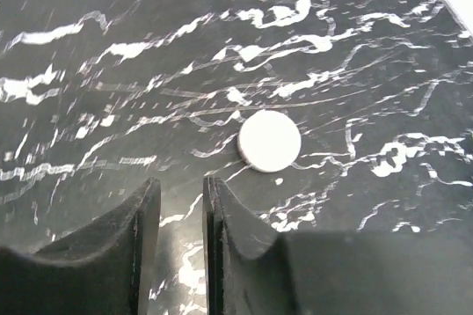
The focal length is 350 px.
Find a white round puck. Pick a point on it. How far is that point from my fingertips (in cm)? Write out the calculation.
Where the fingertips would meet: pixel (181, 183), depth ≈ 14.9 cm
White round puck: pixel (268, 141), depth ≈ 27.4 cm
Ahead = object depth − fingertip depth = 27.4 − 14.9 = 12.5 cm
Right of the fingertips ≈ 6.2 cm
Down from the fingertips ≈ -1.9 cm
Straight-line distance = √(ahead² + right² + down²) = √(12.5² + 6.2² + (-1.9)²) = 14.1 cm
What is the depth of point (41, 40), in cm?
28.9
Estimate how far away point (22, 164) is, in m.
0.254
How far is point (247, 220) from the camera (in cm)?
9.3
